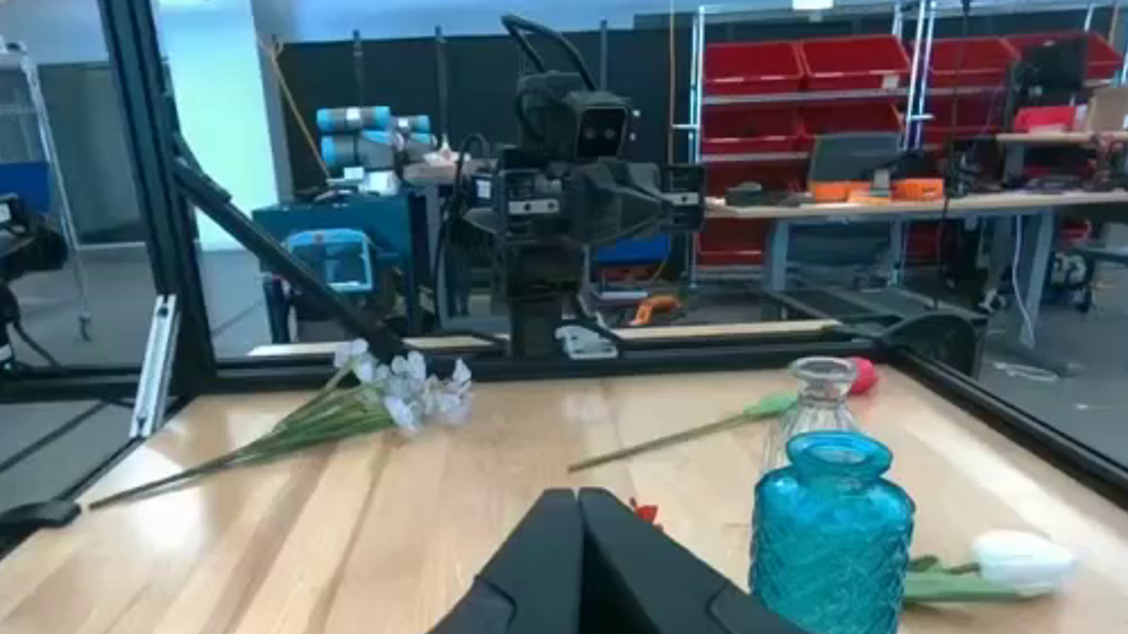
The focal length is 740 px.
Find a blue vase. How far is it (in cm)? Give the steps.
Pixel: (832, 512)
Endpoints: (752, 535), (907, 555)
Size in the image = sqrt((907 - 752)^2 + (555 - 535)^2) = 156 px
Real size ≈ 5.1 cm
Distance = focal length * real size / size in the image = 740 * 5.1 / 156 = 24.2 cm
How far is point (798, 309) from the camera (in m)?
2.36
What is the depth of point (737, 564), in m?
0.43
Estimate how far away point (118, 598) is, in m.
0.42
